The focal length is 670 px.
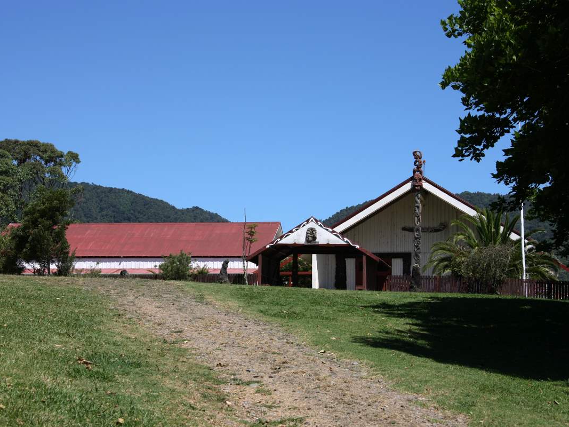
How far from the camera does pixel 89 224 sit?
2094 inches

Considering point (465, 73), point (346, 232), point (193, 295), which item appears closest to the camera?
point (465, 73)

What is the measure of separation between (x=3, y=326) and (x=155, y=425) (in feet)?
19.1

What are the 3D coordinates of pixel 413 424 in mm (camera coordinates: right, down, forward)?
(1837, 3003, 9515)

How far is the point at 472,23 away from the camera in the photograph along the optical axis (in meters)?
19.5

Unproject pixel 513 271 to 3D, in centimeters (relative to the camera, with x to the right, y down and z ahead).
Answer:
(1140, 289, 3331)

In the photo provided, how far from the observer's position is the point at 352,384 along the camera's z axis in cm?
1157

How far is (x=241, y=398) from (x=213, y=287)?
14759 mm

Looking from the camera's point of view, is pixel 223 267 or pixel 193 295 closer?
pixel 193 295

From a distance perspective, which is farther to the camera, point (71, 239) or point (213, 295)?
point (71, 239)

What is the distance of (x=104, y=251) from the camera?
48.1m

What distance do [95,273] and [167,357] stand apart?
24.3 meters

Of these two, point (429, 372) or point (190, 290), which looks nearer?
point (429, 372)

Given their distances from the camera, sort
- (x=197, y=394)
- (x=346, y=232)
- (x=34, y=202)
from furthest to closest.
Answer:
(x=346, y=232)
(x=34, y=202)
(x=197, y=394)

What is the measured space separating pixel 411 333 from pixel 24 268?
22.4 m

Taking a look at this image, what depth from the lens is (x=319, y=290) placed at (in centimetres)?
2631

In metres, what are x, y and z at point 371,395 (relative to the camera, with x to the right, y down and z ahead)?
(1.43, 2.97, 10.94)

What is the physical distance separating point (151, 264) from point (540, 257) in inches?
1017

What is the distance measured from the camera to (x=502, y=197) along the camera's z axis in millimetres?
19763

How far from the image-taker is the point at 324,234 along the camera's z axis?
32.3 meters

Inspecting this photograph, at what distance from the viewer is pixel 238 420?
30.3 feet

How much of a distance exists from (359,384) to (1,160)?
55385mm

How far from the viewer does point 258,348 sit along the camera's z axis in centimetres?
1402
